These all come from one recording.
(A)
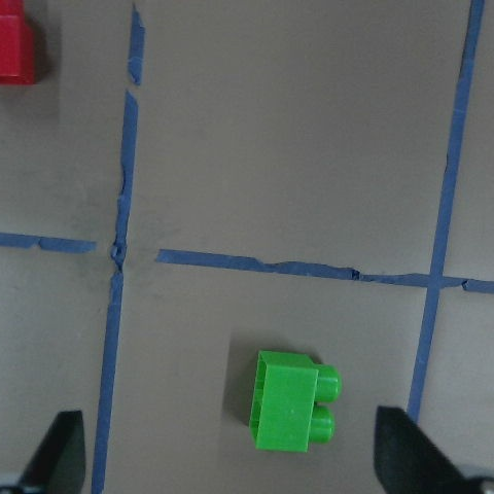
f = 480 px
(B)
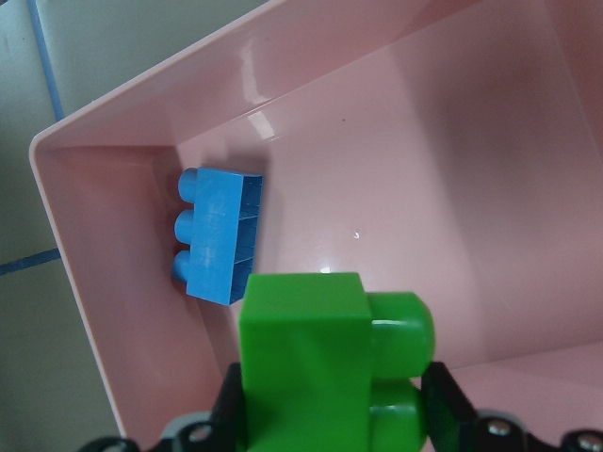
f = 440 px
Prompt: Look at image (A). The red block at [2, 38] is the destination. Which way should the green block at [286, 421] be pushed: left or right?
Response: left

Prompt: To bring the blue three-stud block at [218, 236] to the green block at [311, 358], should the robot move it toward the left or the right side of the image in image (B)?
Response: right

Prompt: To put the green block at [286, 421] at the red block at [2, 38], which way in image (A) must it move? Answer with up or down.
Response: up

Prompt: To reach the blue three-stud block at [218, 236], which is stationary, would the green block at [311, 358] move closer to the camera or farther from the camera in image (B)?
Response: farther

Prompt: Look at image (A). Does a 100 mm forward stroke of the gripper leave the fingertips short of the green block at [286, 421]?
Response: yes

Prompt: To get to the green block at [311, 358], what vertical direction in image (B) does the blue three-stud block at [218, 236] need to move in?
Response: down

